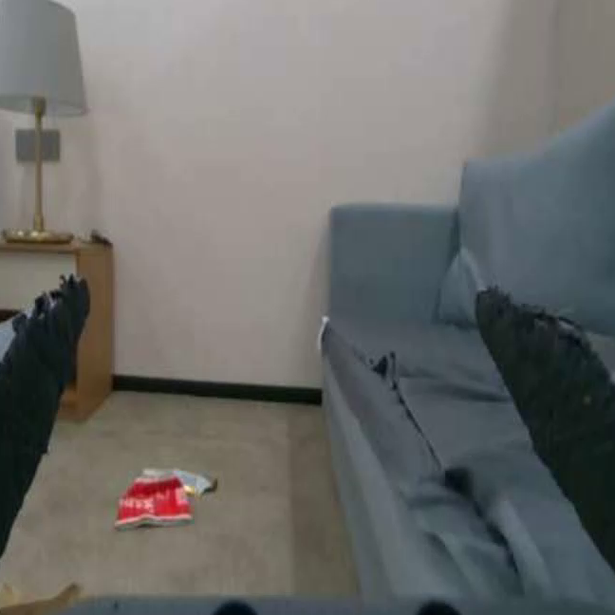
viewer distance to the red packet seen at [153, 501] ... 107 centimeters
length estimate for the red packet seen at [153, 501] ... 16 centimeters
